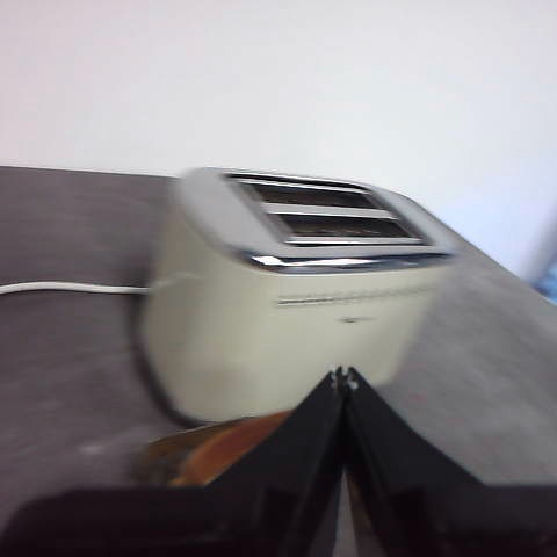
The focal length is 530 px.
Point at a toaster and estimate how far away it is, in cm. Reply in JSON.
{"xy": [289, 277], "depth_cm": 36.2}
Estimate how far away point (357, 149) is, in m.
1.029
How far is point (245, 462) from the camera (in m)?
0.086
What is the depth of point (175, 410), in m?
0.448
